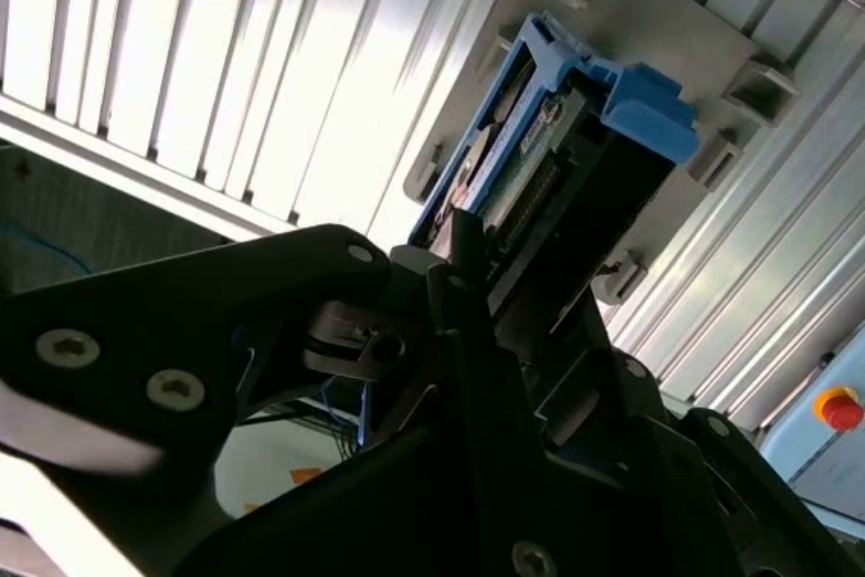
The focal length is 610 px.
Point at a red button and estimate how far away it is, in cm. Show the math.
Location: (842, 414)
Opposite edges: (829, 399), (857, 427)
Span in the image = sqrt((857 - 829)^2 + (427 - 399)^2) = 40 px
Real span ≈ 3.2 cm
Depth = focal length * real span / span in the image = 610 * 3.2 / 40 = 48.8 cm
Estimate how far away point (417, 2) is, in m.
0.408
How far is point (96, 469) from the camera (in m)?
0.067
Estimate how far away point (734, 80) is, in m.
0.410
